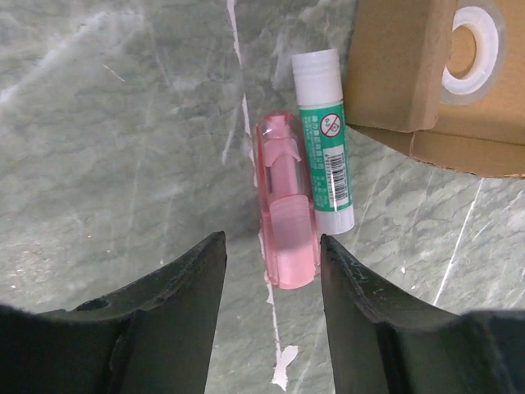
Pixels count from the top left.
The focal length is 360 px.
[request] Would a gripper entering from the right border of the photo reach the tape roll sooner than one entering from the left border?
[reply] yes
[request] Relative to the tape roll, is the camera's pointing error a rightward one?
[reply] no
